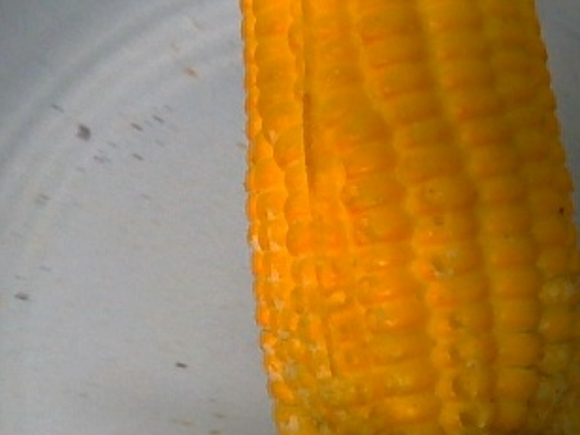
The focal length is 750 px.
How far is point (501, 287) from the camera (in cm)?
9.4
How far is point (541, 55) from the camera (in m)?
0.105
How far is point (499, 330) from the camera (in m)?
0.093
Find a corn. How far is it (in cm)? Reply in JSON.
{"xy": [415, 249], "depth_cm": 9.3}
